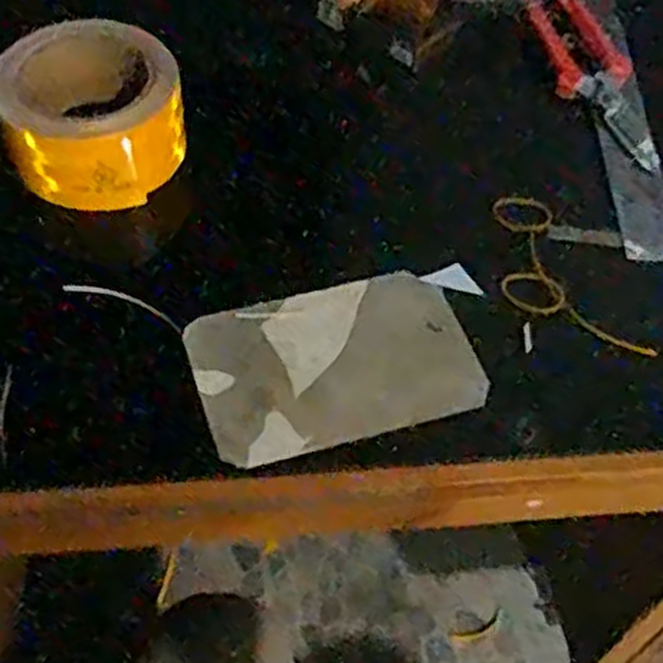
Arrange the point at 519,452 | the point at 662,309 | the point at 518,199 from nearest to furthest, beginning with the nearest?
the point at 519,452 < the point at 662,309 < the point at 518,199

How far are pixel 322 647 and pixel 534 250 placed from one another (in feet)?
2.56

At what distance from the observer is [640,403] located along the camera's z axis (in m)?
0.46

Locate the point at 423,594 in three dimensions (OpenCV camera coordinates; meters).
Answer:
(0.124, 0.354, 1.122)

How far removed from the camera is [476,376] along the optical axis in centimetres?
46.6

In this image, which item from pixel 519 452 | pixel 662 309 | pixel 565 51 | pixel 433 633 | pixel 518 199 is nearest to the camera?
pixel 519 452

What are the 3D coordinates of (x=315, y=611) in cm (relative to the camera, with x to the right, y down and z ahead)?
(-2.0, 38.2, 113.3)

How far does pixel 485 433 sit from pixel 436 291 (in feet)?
0.32

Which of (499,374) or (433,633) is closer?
(499,374)

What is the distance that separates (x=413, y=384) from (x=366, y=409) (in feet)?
0.10

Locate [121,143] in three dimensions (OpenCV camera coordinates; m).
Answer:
(-0.121, -0.108, 0.507)

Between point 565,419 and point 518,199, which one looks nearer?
point 565,419

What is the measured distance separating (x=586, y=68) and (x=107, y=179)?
0.34m

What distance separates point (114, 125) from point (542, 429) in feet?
0.97

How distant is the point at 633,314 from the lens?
497mm

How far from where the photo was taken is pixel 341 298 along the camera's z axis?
495 mm

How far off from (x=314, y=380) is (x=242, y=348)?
44mm

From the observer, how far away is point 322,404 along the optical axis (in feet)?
1.47

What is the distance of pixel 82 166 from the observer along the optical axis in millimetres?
506

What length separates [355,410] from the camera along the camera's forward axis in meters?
0.45

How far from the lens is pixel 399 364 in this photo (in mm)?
466

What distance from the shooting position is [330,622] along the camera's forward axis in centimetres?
113.0

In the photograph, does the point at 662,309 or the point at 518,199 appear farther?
the point at 518,199
